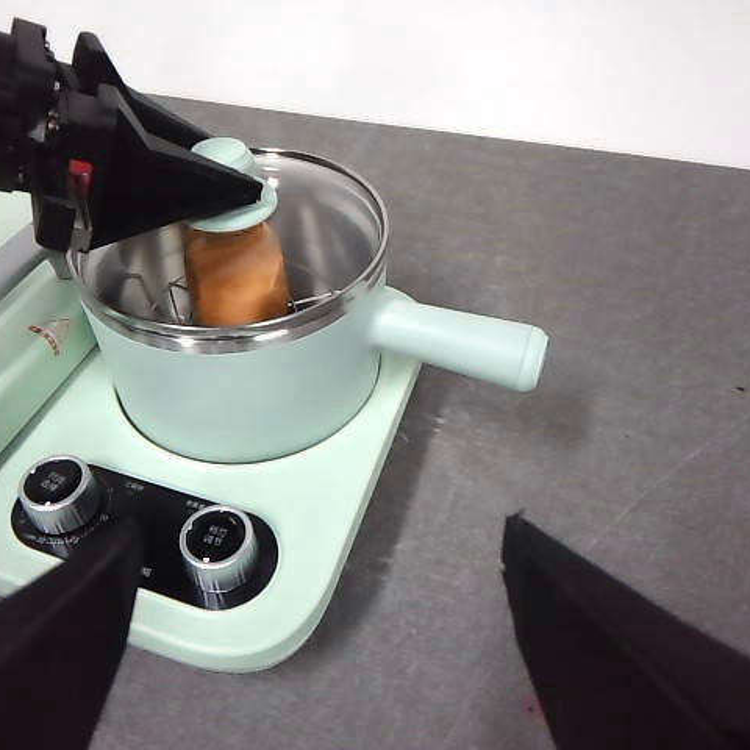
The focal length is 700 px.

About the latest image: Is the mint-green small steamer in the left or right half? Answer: Left.
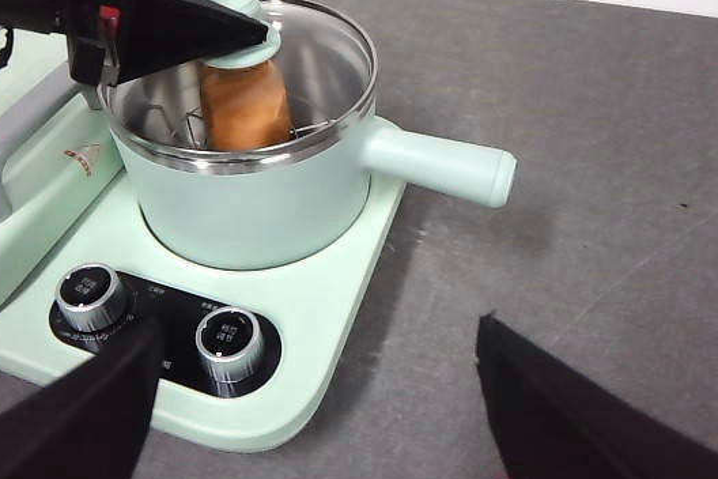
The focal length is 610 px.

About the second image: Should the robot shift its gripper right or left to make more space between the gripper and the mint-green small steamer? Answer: Right.
